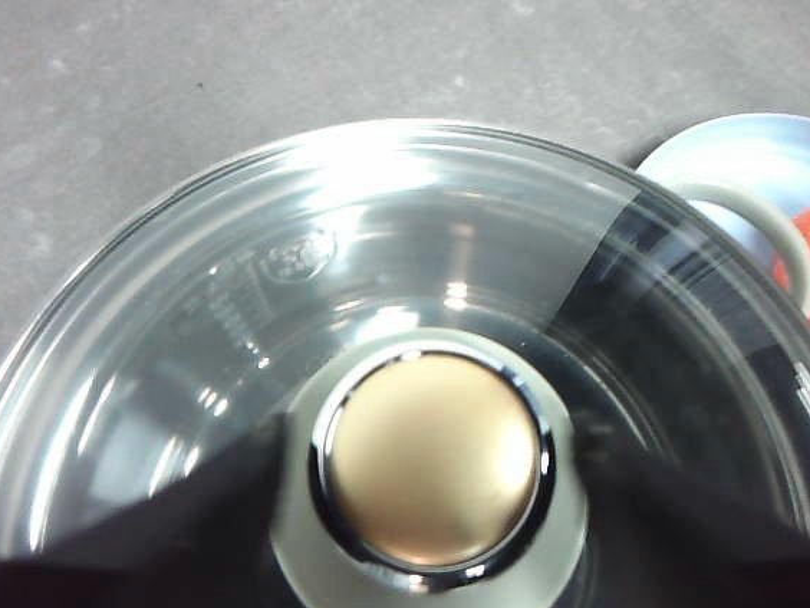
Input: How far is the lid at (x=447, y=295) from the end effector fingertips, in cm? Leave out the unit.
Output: 11.1
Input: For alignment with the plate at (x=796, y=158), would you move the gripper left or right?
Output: right
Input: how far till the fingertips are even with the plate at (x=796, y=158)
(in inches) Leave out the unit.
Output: 10.2
